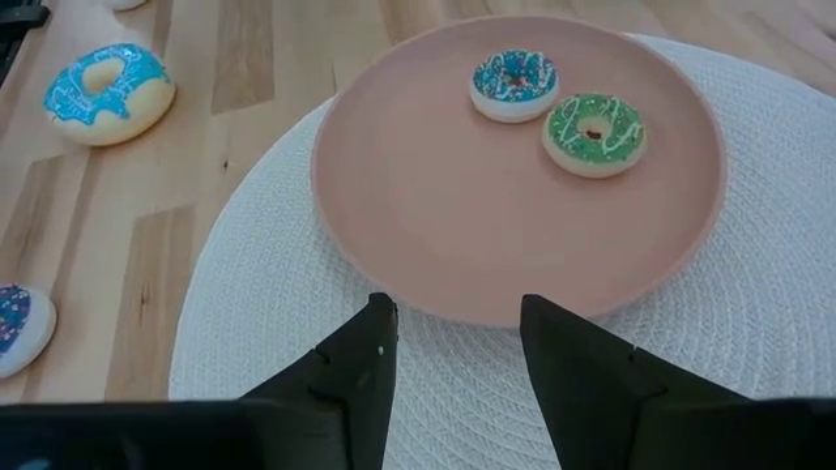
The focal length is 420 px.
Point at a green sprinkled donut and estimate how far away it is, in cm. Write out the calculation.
Position in the image: (593, 129)
Endpoints: (542, 135), (645, 135)
Size in pixels = 645 - 542 = 103 px
Real size ≈ 4.9 cm
Distance = focal length · real size / size in pixels = 420 · 4.9 / 103 = 20.0 cm
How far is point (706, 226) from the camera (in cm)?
17.0
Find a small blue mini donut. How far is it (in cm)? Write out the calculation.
Position in the image: (76, 105)
Endpoints: (58, 126), (161, 65)
Size in pixels = √((161 - 58)² + (126 - 65)²) = 120 px
Real size ≈ 7.6 cm
Distance = focal length · real size / size in pixels = 420 · 7.6 / 120 = 26.6 cm
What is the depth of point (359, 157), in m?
0.232
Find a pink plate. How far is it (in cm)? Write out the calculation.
Position in the image: (468, 226)
Endpoints: (314, 194), (723, 145)
Size in pixels = √((723 - 314)² + (194 - 145)²) = 412 px
Real size ≈ 18.7 cm
Distance = focal length · real size / size in pixels = 420 · 18.7 / 412 = 19.1 cm
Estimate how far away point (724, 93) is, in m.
0.235
